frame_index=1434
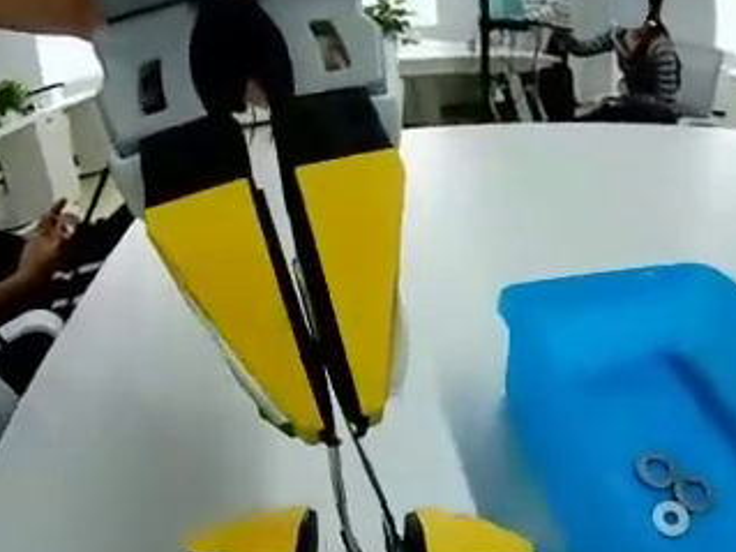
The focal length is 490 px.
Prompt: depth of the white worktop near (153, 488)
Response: Around 17.5cm.

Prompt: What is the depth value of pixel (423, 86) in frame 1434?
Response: 279.5cm or so.

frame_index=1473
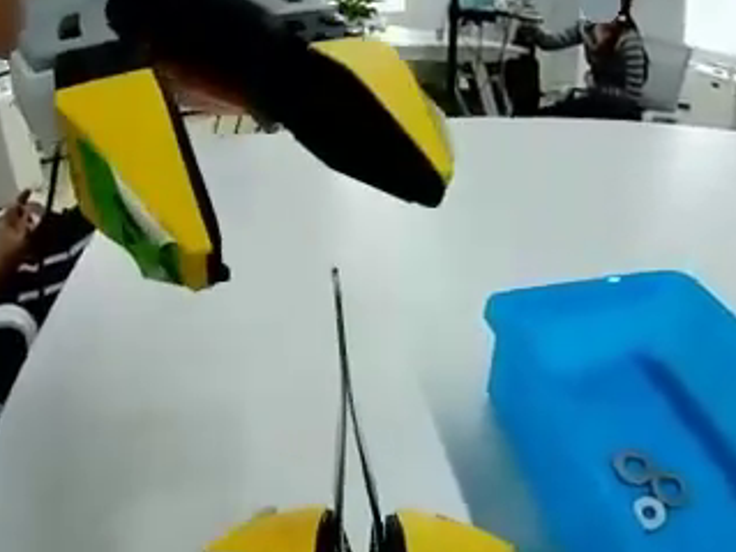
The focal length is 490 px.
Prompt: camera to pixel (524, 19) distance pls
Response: 164.3cm or so.

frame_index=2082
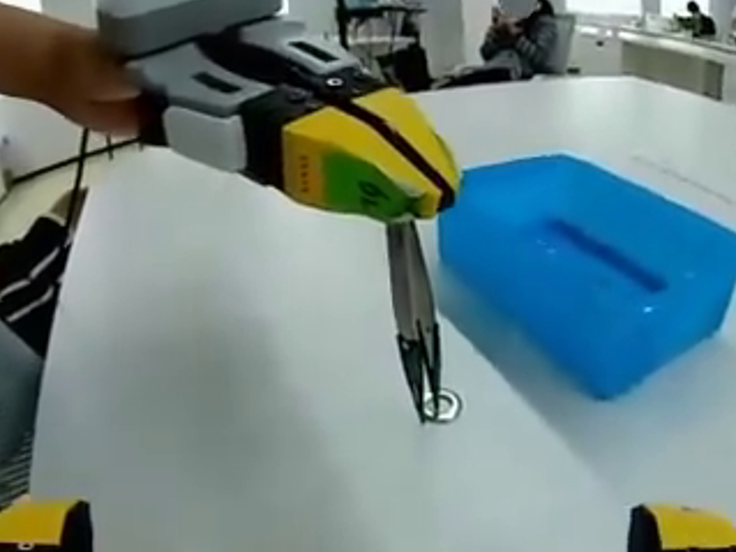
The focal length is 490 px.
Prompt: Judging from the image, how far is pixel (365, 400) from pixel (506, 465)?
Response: About 6.9cm.

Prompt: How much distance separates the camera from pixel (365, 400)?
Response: Depth: 21.3cm.

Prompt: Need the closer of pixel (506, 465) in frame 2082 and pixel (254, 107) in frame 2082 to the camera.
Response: Pixel (254, 107) in frame 2082 is closer.

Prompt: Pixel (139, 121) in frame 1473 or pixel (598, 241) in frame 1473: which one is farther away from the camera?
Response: Pixel (598, 241) in frame 1473, I'd say.

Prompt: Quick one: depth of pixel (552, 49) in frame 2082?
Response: It's 204.7cm away.

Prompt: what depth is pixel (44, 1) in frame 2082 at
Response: Its depth is about 305.9cm.

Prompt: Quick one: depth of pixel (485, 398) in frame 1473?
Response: 22.3cm.

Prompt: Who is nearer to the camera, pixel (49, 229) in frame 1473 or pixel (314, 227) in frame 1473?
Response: Pixel (314, 227) in frame 1473 is nearer the lens.

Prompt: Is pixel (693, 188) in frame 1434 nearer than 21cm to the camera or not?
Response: No

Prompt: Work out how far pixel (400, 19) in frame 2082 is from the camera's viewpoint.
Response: Maybe 209.0cm.

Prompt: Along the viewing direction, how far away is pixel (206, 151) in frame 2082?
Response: I'd say 15.3cm.

